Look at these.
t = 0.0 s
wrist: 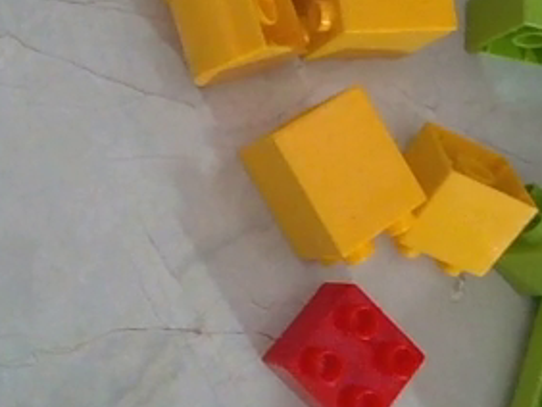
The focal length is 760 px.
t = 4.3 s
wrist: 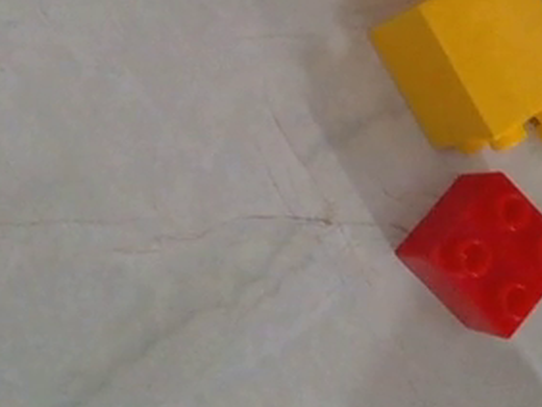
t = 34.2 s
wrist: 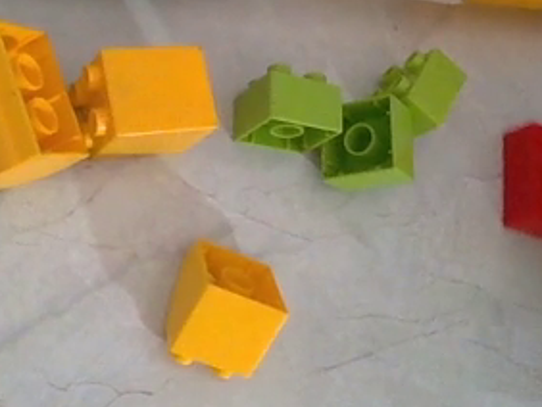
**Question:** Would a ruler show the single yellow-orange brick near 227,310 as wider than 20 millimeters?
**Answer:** yes

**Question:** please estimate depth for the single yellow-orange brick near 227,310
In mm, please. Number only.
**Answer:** 252

